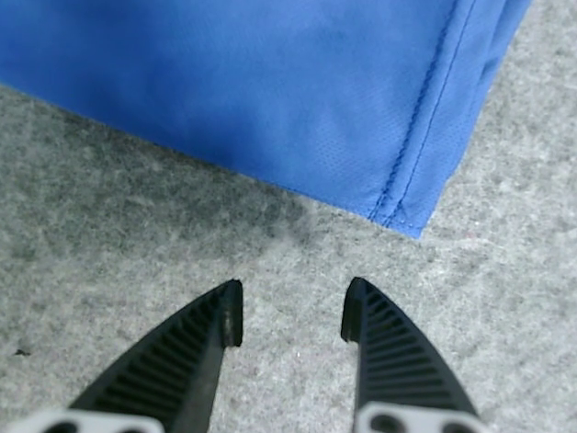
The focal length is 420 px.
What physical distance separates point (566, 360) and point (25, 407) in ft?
0.66

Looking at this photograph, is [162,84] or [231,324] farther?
[162,84]

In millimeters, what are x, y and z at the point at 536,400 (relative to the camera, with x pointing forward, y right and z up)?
(160, 94, -69)

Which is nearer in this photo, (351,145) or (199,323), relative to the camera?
(199,323)

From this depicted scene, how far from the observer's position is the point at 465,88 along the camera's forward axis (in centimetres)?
14.3

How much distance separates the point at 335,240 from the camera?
0.505 ft

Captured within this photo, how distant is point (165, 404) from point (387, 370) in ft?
0.15

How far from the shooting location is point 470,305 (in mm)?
158

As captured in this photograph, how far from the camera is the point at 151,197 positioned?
0.492 feet

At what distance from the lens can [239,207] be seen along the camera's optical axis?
0.497 feet

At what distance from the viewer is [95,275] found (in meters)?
0.15

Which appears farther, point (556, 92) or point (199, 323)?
point (556, 92)

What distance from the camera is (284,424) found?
6.14 inches

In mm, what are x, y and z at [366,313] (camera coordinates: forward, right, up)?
(112, 21, -26)

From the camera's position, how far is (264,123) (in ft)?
0.47

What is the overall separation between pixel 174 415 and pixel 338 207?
3.52 inches

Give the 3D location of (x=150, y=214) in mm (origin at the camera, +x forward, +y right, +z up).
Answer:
(150, -50, 1)

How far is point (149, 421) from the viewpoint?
7.2 cm

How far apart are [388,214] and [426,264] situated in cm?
2.8

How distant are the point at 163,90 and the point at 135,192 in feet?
0.12

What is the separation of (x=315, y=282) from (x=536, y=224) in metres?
0.09
